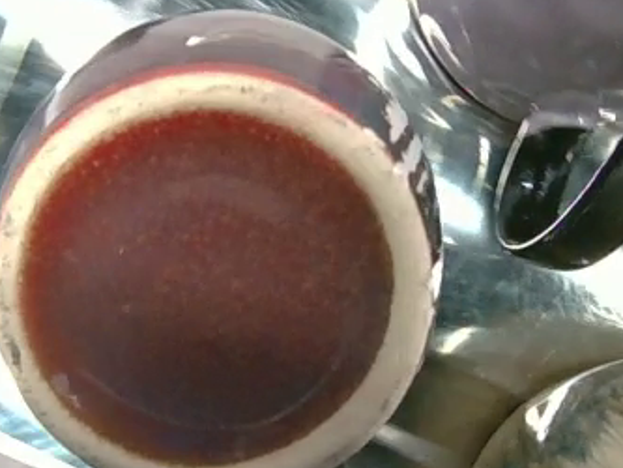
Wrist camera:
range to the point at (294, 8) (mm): 190
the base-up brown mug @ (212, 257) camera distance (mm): 68
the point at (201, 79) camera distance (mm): 64
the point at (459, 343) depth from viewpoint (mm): 193
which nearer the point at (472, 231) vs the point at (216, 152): point at (216, 152)
